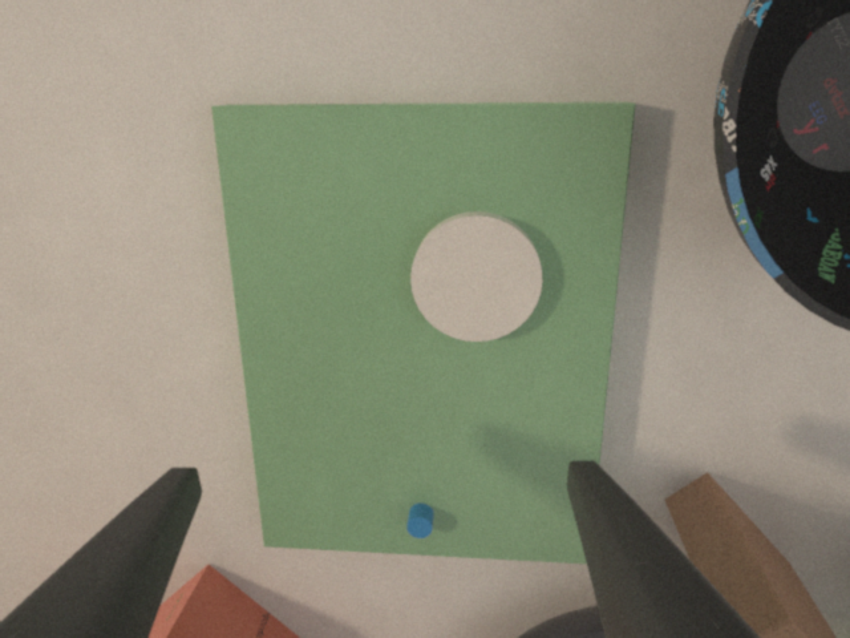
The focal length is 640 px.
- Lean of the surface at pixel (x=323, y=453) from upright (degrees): 90
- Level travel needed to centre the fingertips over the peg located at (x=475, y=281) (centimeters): 3.6
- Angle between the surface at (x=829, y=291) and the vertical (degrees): 17
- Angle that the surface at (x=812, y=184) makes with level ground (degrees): 46
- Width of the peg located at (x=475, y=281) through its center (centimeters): 3.6
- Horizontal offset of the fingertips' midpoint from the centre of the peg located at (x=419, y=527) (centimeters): 5.3
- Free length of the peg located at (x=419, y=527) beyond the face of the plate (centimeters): 0.8
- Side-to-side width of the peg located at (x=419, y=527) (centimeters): 0.8
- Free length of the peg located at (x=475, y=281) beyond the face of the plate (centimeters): 0.6
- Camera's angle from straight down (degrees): 21
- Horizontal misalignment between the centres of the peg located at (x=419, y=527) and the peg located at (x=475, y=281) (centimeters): 8.5
